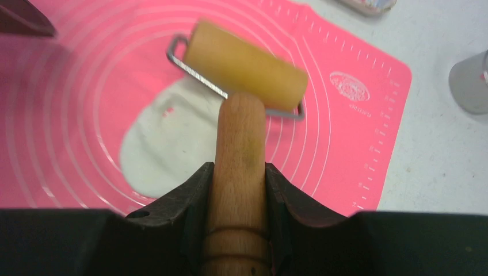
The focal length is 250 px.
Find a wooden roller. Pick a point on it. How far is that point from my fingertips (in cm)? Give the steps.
Where the fingertips would meet: pixel (237, 168), depth ≈ 14.9 cm
Wooden roller: pixel (243, 69), depth ≈ 18.3 cm
Ahead = object depth − fingertip depth = 18.3 − 14.9 = 3.4 cm
Right of the fingertips ≈ 0.4 cm
Down from the fingertips ≈ -6.8 cm
Total distance = √(ahead² + right² + down²) = √(3.4² + 0.4² + (-6.8)²) = 7.6 cm
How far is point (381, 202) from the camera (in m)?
0.236
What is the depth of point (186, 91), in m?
0.215
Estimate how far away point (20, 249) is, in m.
0.030
